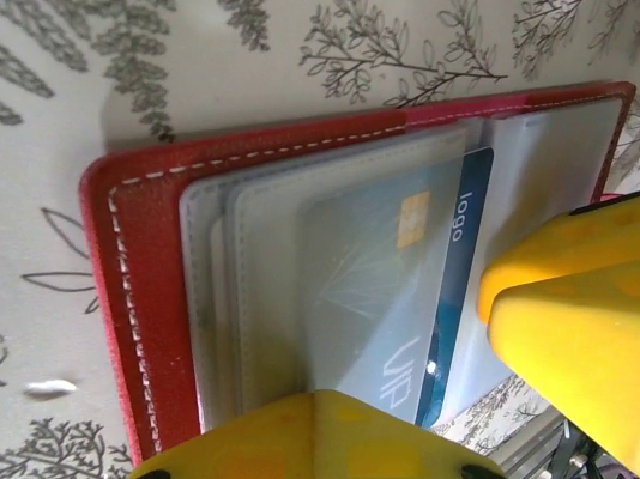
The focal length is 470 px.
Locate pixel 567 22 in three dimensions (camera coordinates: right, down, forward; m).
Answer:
(0.062, -0.054, 0.117)

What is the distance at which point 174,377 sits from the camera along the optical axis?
2.93 inches

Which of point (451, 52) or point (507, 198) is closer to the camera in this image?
point (451, 52)

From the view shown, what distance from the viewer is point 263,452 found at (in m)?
0.07

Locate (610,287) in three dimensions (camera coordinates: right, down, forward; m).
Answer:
(0.056, 0.009, 0.091)

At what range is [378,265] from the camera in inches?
3.63

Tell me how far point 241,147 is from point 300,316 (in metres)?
0.03

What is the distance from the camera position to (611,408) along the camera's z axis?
0.09m

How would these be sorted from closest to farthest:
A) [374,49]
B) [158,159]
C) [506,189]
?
[158,159], [374,49], [506,189]

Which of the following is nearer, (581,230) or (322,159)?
(322,159)

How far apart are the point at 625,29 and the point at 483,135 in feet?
0.24

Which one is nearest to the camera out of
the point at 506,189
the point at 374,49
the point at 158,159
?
the point at 158,159

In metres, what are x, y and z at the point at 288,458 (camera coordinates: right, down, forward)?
(-0.005, 0.031, 0.066)

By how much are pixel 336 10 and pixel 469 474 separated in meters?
0.07

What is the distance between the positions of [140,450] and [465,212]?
0.08 metres

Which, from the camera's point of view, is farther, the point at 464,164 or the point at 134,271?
the point at 464,164

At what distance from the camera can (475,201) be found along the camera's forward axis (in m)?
0.11

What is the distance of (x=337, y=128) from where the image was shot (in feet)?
0.26

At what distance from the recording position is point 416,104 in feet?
0.31

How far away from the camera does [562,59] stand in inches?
4.85

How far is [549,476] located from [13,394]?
0.37 m

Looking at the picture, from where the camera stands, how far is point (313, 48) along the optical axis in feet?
0.24
